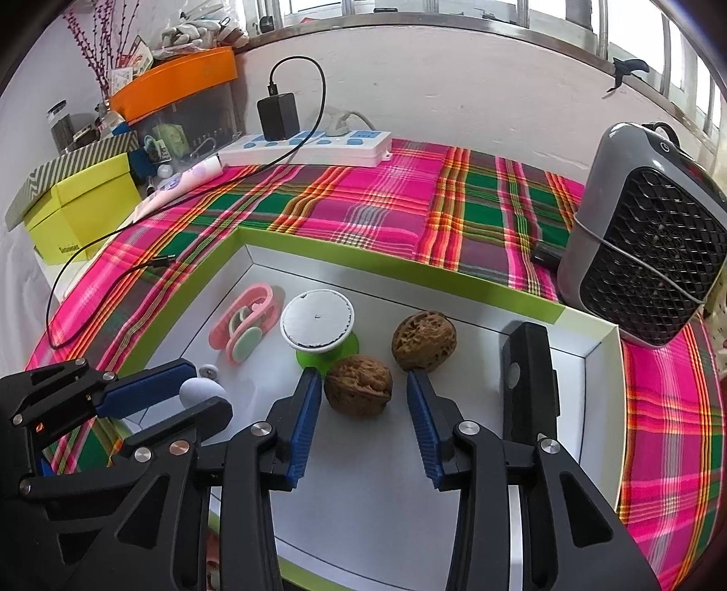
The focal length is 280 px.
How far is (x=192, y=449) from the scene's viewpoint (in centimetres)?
6.2

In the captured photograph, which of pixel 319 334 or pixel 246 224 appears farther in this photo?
pixel 246 224

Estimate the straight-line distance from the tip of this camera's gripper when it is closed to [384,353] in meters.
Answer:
0.02

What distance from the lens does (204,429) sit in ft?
0.32

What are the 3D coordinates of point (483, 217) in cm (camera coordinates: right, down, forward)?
(10.9, -7.7, 22.4)

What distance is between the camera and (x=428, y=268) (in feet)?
0.45

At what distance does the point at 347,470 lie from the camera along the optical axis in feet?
0.36

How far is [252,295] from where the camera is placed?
6.17 inches

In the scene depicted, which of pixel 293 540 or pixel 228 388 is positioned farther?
pixel 228 388

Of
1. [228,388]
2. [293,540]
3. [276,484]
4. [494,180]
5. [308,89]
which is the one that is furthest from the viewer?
[308,89]

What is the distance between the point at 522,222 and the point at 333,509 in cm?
25.8

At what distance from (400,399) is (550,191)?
0.31 m

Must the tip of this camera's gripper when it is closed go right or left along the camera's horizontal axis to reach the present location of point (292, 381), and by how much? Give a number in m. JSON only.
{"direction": "left", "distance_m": 0.037}

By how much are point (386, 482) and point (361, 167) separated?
30.6 centimetres

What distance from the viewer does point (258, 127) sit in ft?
1.58

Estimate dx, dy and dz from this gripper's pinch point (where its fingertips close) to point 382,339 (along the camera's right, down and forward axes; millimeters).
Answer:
(10, -18, 21)

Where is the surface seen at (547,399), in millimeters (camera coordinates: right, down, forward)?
(78, 40, 94)

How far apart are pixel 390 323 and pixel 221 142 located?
1.718ft

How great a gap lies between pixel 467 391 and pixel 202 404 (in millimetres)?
123

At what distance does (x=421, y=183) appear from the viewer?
0.872 ft

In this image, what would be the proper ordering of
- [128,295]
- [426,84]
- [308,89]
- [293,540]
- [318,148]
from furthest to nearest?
[308,89] → [426,84] → [318,148] → [128,295] → [293,540]

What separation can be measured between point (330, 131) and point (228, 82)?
11.92 inches

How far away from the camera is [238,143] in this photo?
35.2cm

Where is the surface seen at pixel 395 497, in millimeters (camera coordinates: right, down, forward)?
(15, 83, 100)

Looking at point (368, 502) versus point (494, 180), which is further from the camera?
point (494, 180)

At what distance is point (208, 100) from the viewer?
0.35 m

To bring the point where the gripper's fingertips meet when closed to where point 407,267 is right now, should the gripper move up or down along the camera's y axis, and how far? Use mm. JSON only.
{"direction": "up", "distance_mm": 56}
